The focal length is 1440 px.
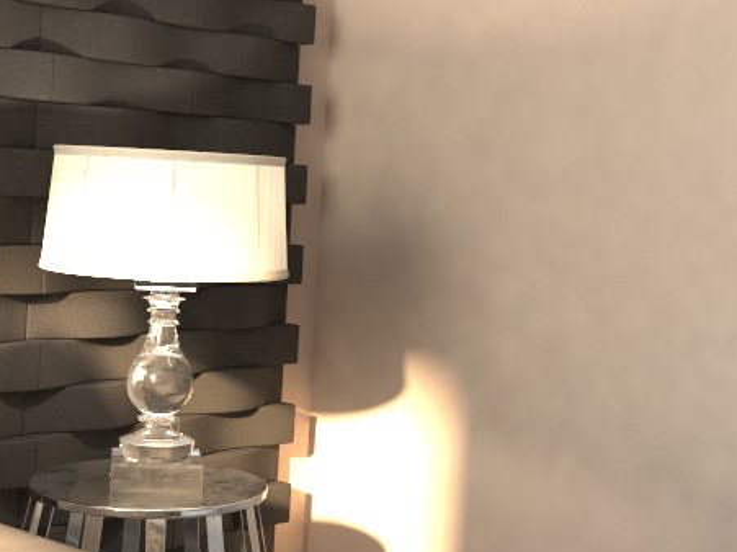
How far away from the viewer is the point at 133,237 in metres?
2.51

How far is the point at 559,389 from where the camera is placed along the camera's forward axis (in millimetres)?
3305

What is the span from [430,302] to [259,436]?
535 mm

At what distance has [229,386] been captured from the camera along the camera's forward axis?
3.43 metres

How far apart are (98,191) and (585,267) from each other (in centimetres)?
121

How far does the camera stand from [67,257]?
2.56 m

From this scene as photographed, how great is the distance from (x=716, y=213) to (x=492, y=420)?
0.76 meters

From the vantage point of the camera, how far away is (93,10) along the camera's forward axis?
3048 millimetres

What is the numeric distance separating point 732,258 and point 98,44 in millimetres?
1417

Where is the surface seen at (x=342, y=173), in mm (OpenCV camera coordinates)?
(-67, -266, 3720)

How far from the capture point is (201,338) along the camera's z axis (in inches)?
133

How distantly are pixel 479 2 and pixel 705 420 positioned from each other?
3.69ft

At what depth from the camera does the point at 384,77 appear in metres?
3.62

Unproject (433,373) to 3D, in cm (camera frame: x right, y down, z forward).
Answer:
(16, 24, 354)

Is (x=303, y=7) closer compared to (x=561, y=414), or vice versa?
(x=561, y=414)

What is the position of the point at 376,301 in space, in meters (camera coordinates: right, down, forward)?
(0.02, 0.06, 3.65)

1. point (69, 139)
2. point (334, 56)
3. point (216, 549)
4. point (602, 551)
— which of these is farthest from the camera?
point (334, 56)

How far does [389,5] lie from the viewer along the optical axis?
3607 mm

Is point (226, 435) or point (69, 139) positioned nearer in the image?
point (69, 139)

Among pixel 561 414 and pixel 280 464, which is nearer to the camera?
pixel 561 414

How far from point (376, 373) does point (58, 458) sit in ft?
2.98

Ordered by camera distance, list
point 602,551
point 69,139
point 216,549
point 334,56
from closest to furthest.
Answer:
point 216,549 < point 69,139 < point 602,551 < point 334,56

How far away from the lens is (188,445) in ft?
8.94
